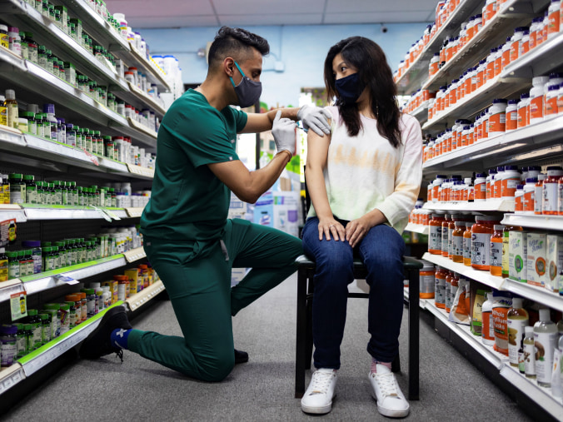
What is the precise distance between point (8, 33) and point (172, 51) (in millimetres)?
6214

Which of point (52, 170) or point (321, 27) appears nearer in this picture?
point (52, 170)

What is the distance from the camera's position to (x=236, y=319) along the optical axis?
351cm

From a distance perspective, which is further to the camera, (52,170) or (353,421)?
(52,170)

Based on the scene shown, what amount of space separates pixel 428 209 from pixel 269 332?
4.73 ft

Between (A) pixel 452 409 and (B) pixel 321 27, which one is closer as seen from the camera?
(A) pixel 452 409

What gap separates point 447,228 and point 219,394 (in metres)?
1.91

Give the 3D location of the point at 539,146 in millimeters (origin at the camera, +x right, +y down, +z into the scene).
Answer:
(1278, -322, 2330)

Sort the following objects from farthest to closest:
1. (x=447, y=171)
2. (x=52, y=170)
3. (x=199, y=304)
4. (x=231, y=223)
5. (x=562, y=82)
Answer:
1. (x=447, y=171)
2. (x=52, y=170)
3. (x=231, y=223)
4. (x=199, y=304)
5. (x=562, y=82)

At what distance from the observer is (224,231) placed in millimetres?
2347

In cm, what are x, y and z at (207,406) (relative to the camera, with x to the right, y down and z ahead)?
(-30, 80, 189)

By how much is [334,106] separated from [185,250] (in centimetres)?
102

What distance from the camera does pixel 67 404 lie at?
1.93 metres

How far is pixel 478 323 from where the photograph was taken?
2.48 m

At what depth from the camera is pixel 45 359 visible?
207 centimetres

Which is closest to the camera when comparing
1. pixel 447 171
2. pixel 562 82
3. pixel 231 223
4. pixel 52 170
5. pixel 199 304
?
pixel 562 82

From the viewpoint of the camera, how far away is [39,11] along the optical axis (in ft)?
7.35

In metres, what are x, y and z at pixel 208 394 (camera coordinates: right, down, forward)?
(-0.32, 0.80, 2.02)

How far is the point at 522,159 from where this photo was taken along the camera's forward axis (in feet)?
9.09

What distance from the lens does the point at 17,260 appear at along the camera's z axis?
2.04 meters

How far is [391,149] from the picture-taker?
7.00ft

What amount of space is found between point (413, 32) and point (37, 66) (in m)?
6.89

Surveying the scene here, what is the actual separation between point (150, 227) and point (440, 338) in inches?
78.3
